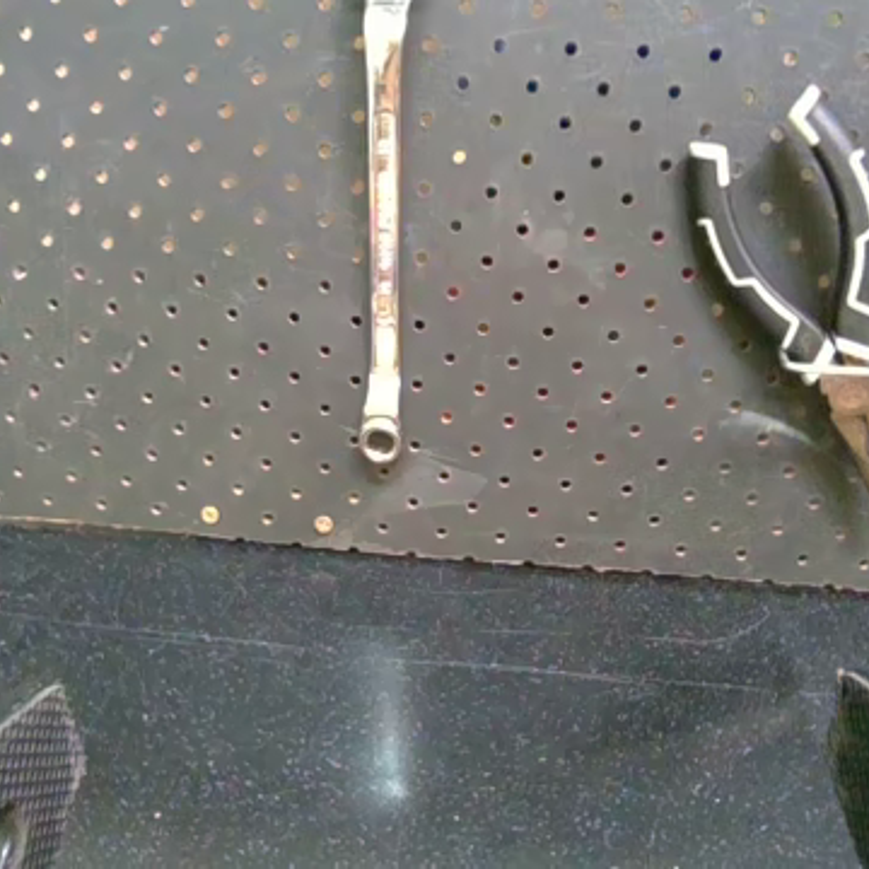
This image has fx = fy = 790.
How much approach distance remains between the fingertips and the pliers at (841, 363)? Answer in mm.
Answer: 215 millimeters
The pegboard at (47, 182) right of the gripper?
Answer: No
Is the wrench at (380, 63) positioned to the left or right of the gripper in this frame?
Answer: Left
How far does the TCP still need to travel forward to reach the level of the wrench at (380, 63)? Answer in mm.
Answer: 239 millimeters
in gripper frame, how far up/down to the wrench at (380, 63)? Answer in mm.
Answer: Up 69 millimeters
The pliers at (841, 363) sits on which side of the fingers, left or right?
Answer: Right
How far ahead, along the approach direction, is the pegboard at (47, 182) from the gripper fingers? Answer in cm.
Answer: 24.8 centimeters
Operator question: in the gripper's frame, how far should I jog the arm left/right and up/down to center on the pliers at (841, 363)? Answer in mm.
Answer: Right 140 millimeters, down 33 millimeters
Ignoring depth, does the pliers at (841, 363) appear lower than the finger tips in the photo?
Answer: No
